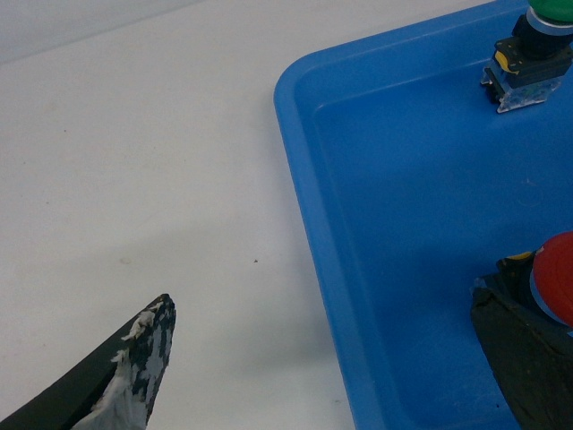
In the actual world, the red button @ <556, 287> is how far from the shallow blue tray @ <308, 179>, in cm? Roughly is fine.
13 cm.

Along the viewing direction, how far away is the spot at pixel <339, 277>, in cm? Roughly is fine.
19 cm.

How far is it from the spot at pixel <339, 277> over to the white table @ <135, 179>, in cm? Roughly is fine.
18 cm.

What's the distance from my viewpoint to the shallow blue tray @ <308, 179>, in cm? Roughly is fine.
21 cm.

